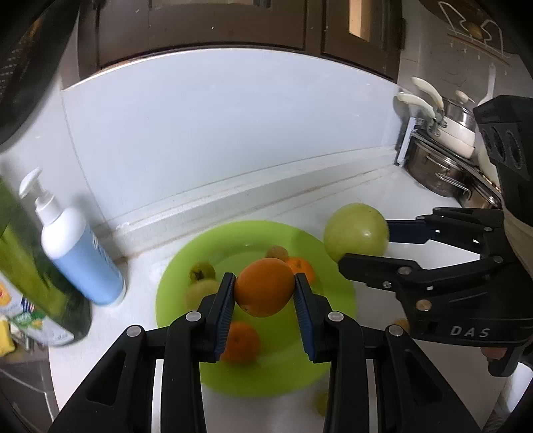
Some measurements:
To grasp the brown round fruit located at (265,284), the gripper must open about 3.0 cm.
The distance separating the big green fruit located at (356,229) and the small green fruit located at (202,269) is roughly 16.2 cm.
